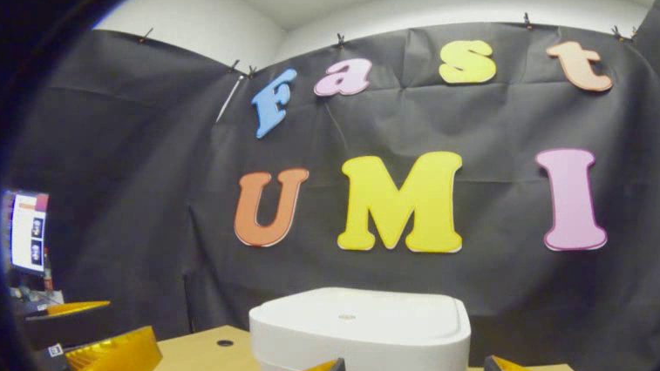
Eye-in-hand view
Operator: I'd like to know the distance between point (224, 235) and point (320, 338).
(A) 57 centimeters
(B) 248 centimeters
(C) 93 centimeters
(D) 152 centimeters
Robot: C
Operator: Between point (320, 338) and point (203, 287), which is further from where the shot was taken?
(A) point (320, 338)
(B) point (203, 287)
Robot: B
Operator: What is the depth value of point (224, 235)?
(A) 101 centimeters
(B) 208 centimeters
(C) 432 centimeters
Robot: A
